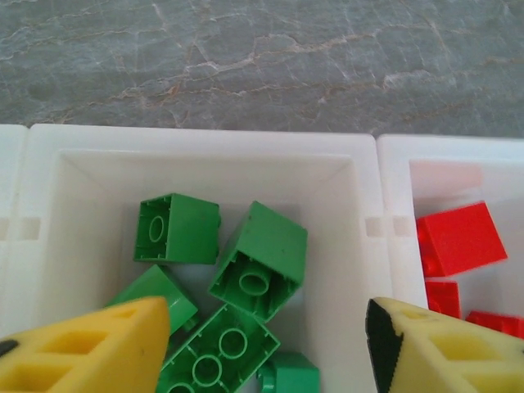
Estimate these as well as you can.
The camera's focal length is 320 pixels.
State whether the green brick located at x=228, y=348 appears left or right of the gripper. Left
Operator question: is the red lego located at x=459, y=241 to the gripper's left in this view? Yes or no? No
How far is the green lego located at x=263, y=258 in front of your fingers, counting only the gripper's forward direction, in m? 0.043 meters
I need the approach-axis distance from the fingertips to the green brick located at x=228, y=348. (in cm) 3.4 centimeters
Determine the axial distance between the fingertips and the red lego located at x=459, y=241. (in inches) 2.7 inches
